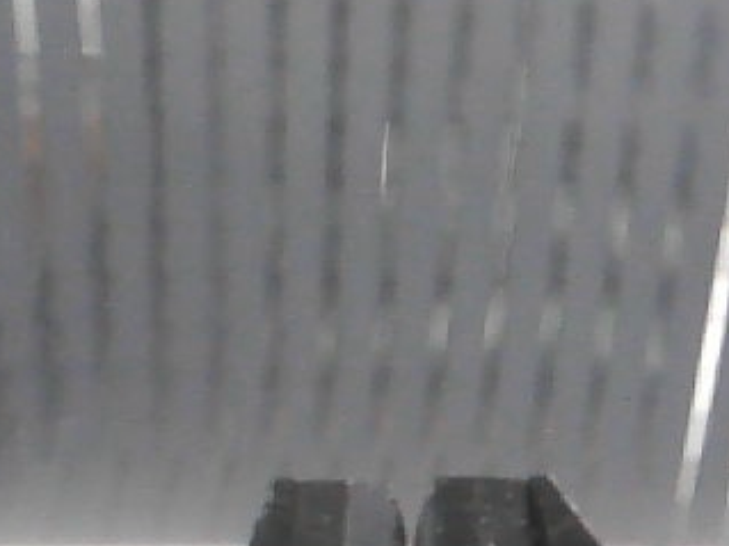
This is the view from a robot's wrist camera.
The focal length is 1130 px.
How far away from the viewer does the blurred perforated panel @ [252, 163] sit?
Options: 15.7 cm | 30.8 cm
30.8 cm
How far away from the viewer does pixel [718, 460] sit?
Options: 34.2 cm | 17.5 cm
34.2 cm
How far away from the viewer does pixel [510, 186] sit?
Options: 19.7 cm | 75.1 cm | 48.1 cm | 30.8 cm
30.8 cm
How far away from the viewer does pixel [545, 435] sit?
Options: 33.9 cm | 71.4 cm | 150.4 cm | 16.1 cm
33.9 cm
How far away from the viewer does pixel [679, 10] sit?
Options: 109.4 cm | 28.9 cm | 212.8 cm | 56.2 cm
28.9 cm
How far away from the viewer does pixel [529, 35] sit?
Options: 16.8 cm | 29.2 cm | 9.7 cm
29.2 cm
